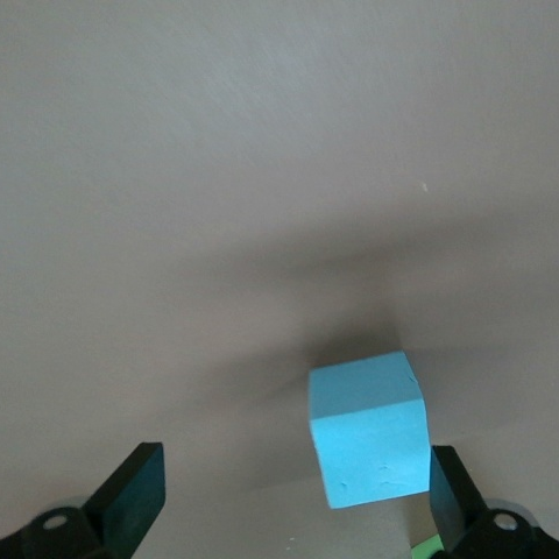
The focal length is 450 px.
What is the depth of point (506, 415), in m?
0.307
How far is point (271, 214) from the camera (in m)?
0.265
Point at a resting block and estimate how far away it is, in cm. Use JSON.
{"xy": [368, 418], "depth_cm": 23.9}
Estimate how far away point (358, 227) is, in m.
0.268
